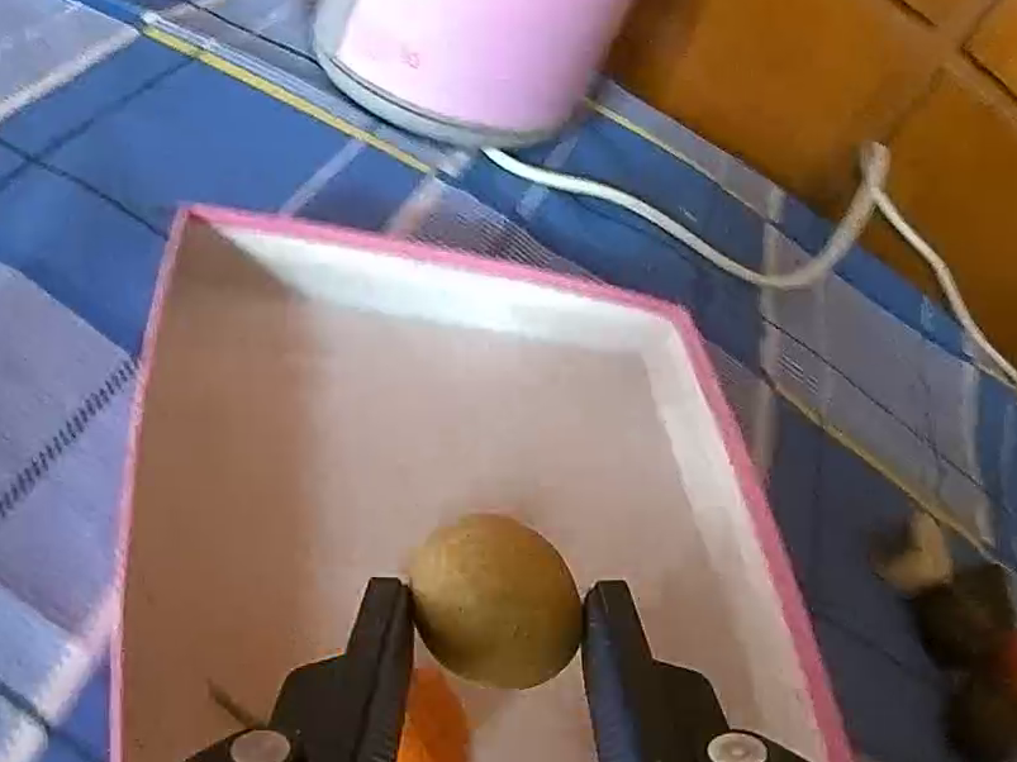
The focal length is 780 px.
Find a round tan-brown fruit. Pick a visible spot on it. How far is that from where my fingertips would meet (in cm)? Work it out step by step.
Where the fingertips would meet: pixel (491, 598), depth ≈ 13.1 cm
Round tan-brown fruit: pixel (495, 590), depth ≈ 11.2 cm
Ahead = object depth - fingertip depth = 11.2 - 13.1 = -1.9 cm
Right of the fingertips ≈ 0.1 cm
Down from the fingertips ≈ -0.6 cm
Straight-line distance = sqrt(ahead^2 + right^2 + down^2) = sqrt((-1.9)^2 + 0.1^2 + (-0.6)^2) = 2.0 cm
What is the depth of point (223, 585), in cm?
18.4
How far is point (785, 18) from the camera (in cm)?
43.6
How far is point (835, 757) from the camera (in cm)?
19.3
